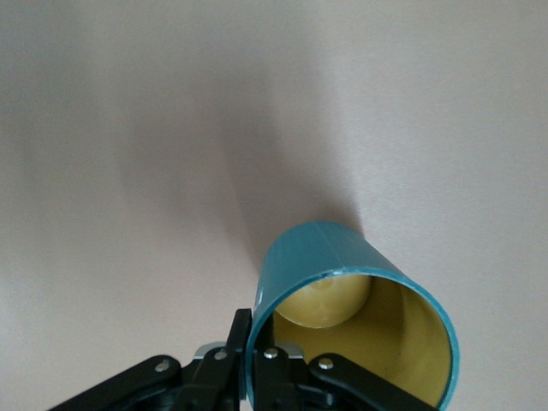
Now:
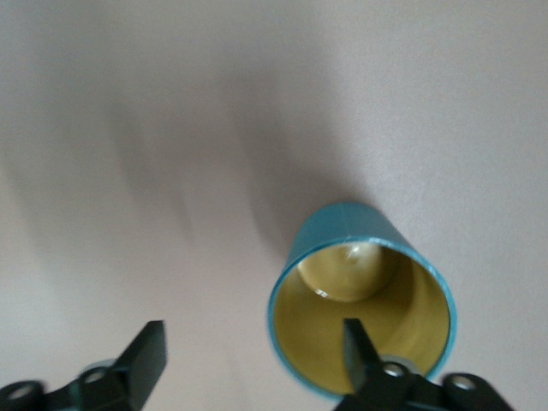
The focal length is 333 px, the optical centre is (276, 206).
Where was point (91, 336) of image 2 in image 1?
[18, 357]
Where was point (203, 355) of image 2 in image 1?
hidden
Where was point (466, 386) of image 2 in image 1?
on the gripper
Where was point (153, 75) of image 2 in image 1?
[93, 83]
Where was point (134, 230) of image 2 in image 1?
[69, 245]
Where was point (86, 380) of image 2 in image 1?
on the gripper
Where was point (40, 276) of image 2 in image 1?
out of view
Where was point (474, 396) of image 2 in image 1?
on the gripper
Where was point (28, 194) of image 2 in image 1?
out of view
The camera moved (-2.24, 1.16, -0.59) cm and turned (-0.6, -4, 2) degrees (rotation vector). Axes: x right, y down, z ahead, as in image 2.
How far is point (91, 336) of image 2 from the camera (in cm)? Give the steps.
Same point in image 1: (18, 357)
Lens distortion: small
Without the rotation = (18, 357) rotated by (0.6, 4, -2) degrees = (59, 354)
Shift in x = 59 - 91 = -32 px
Pixels from centre = 59 - 276 = -217 px
Depth = (focal length * move right - pixels from centre * move ahead) / shift = (333 * (-2.24) - (-217) * (-0.59)) / (-32) = (-745.92 - 128.03) / (-32) = -873.95 / (-32) = 27.3 cm
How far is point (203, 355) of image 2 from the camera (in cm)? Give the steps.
Same point in image 1: hidden, so can't triangulate
Estimated depth ≈ 26.5 cm
